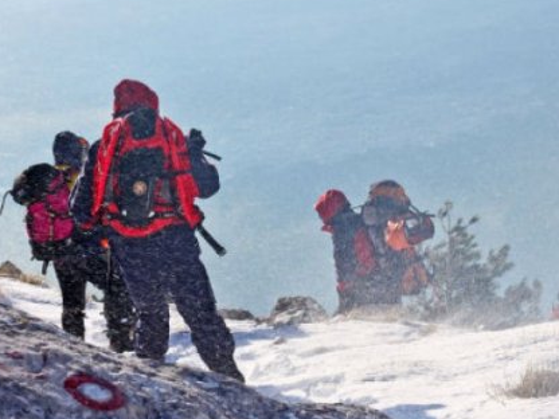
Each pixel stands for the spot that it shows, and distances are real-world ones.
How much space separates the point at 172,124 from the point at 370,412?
8.13 feet

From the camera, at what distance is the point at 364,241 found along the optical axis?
13994 mm

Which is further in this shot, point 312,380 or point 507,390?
point 312,380

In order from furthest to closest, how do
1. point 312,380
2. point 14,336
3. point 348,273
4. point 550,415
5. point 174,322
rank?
point 348,273 > point 174,322 > point 312,380 > point 550,415 > point 14,336

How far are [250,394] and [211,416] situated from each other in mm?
627

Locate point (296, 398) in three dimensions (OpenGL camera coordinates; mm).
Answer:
(124, -1394, -6997)

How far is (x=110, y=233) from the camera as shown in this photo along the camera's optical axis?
238 inches

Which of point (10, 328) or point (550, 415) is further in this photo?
point (550, 415)

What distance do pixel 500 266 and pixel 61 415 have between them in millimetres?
41628

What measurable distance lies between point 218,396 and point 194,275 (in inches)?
81.1

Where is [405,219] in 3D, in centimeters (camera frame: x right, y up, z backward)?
(185, -15, -1390)

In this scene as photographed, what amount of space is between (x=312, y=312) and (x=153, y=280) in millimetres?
6321

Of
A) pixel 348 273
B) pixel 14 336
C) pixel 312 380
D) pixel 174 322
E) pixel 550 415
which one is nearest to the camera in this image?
pixel 14 336

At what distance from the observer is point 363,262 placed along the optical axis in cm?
1397

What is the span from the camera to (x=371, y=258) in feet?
45.8

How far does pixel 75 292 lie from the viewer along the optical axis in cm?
790

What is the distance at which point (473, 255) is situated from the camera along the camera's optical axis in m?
40.8

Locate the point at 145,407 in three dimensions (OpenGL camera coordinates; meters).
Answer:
(-0.48, -0.72, -3.46)

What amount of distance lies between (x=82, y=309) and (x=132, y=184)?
2417 mm

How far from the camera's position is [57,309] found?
10.9 meters

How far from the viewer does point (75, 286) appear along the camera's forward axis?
25.8ft

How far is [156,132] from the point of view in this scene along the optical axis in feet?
19.7

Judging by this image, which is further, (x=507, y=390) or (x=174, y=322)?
(x=174, y=322)
